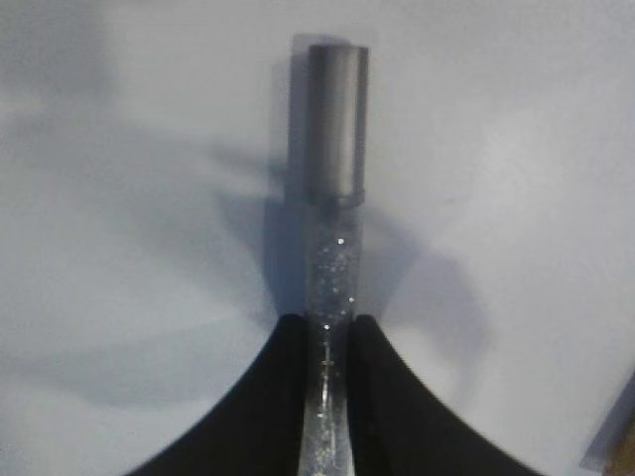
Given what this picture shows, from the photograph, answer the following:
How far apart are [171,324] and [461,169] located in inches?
3.14

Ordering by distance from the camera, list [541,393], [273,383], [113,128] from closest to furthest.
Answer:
[273,383]
[113,128]
[541,393]

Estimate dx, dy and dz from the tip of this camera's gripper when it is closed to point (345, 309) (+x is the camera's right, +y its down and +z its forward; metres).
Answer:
(0.004, -0.011, -0.008)

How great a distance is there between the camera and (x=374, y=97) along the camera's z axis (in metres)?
0.107

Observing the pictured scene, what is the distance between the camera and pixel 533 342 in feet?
0.419

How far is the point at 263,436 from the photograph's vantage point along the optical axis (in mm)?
70

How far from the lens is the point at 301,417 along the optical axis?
10.3 cm

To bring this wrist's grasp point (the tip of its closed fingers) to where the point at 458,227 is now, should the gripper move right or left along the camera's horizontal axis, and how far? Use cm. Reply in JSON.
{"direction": "right", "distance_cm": 3.1}

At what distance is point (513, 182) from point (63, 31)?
10.3 centimetres

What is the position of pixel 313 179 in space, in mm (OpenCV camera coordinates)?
(-1, -9, 104)

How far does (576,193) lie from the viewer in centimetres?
11.6

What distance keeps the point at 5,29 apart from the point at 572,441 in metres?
0.173

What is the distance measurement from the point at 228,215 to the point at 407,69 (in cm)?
5.1

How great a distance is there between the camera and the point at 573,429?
0.450ft

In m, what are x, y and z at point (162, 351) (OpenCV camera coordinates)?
(-0.039, 0.033, 0.124)

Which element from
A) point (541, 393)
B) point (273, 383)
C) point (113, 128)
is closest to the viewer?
point (273, 383)

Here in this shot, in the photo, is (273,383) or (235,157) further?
(235,157)

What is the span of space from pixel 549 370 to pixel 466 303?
0.031m

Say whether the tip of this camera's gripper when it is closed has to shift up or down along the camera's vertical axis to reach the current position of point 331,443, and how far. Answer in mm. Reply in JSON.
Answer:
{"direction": "down", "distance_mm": 23}

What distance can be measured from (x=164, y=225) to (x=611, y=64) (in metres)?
0.106

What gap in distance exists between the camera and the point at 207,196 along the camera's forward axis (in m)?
0.112

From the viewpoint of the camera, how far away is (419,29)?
10.3 cm

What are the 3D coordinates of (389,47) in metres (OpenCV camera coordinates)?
(0.015, -0.037, 0.104)

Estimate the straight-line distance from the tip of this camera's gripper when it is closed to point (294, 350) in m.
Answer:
0.024

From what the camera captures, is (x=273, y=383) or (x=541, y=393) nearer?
(x=273, y=383)

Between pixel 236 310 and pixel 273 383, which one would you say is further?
pixel 236 310

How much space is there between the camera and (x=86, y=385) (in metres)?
0.126
